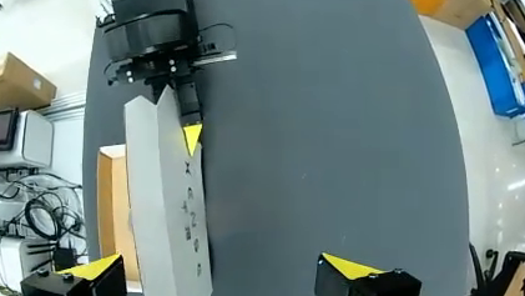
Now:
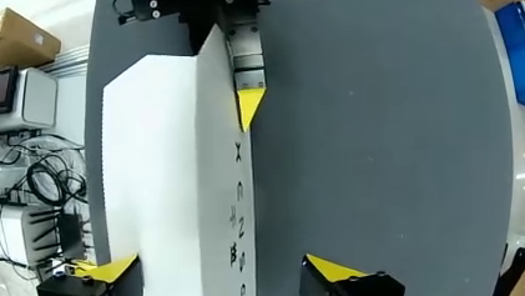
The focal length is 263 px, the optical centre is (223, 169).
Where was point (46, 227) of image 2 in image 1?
[43, 259]
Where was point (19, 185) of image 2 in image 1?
[17, 219]
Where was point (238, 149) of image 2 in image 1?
[188, 166]
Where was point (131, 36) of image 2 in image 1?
[118, 91]
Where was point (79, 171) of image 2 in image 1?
[73, 208]
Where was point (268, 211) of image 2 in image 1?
[221, 221]
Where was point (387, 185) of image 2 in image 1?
[322, 197]
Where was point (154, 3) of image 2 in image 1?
[129, 72]
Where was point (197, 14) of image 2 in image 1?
[155, 79]
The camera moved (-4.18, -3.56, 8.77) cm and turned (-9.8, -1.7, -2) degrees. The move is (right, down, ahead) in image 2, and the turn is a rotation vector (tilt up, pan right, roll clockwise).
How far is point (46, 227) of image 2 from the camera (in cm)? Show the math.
Same point in image 1: (43, 259)
Lens distortion: too large to triangulate
Depth by eye ≈ 90.6 cm
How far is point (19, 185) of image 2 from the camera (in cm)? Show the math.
Same point in image 1: (17, 219)
Lens distortion: too large to triangulate
Depth by eye ≈ 92.5 cm
